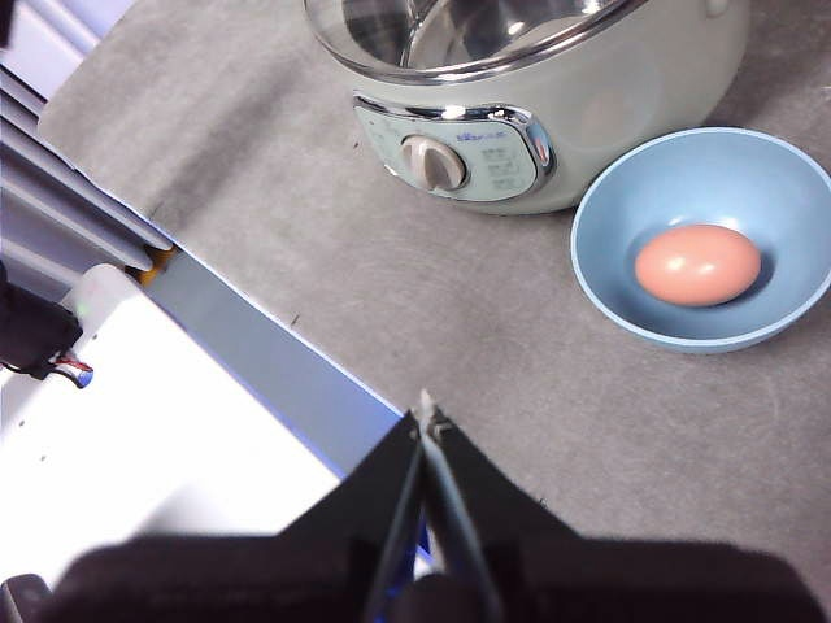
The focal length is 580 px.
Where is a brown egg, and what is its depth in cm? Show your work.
Position in the image: (697, 264)
Endpoints: (697, 225), (697, 305)
Apparent span = 305 - 225 = 80 px
Real span ~ 4.1 cm
Depth = focal length * real span / apparent span = 580 * 4.1 / 80 = 29.7 cm
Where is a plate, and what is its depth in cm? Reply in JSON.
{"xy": [612, 266], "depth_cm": 32.7}
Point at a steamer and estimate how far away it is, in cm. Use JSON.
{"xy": [649, 92], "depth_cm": 29.3}
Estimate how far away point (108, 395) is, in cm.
46.5
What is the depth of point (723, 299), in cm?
29.9
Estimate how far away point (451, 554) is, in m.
0.10
